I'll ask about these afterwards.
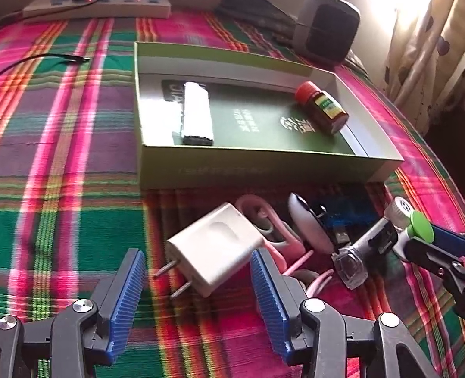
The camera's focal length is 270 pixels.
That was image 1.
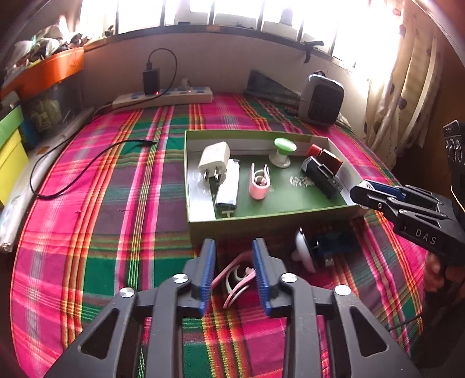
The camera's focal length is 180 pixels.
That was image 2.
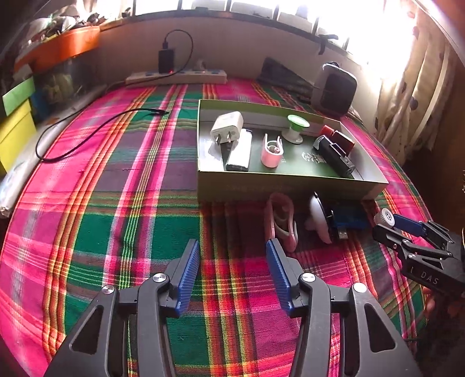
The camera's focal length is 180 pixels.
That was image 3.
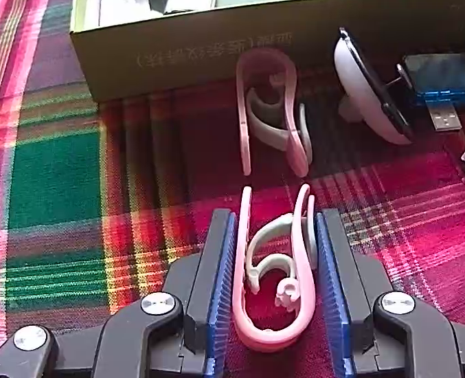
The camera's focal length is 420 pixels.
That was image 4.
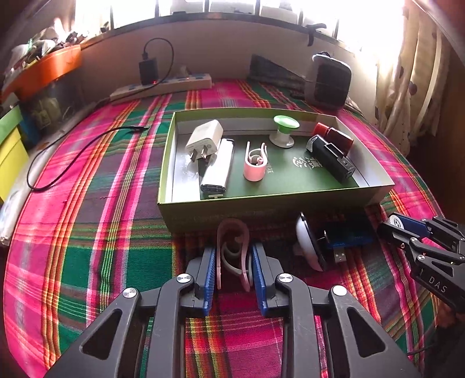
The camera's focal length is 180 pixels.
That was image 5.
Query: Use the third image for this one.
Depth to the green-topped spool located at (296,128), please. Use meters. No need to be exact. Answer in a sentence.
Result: The camera is 0.23 m from the green-topped spool located at (296,128).
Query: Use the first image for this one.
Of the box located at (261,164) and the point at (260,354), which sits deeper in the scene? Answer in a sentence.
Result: That would be the box located at (261,164).
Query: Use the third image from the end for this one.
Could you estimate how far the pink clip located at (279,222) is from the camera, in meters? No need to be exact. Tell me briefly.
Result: About 0.14 m from the camera.
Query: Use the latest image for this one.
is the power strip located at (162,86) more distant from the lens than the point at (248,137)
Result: Yes
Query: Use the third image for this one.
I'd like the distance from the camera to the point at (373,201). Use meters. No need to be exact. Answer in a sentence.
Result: It's roughly 0.20 m from the lens.
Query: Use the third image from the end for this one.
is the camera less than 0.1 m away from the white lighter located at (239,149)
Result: No
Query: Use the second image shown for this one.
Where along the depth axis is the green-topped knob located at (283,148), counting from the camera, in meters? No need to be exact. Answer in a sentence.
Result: It's 0.23 m away.
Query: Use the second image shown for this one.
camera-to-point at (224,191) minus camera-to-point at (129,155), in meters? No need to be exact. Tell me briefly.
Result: -0.04 m.
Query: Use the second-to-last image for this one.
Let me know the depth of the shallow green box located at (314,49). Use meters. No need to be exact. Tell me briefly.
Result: 0.16 m, roughly.
